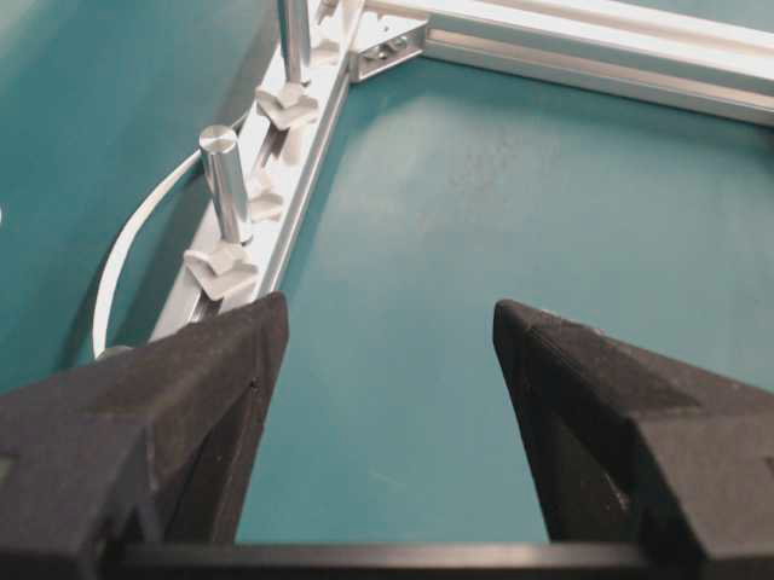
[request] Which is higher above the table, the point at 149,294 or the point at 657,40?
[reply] The point at 657,40.
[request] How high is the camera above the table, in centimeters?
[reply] About 26.8 centimetres.
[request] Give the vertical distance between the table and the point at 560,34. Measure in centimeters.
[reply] About 3.0 centimetres.
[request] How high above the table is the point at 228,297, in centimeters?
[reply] About 3.1 centimetres.
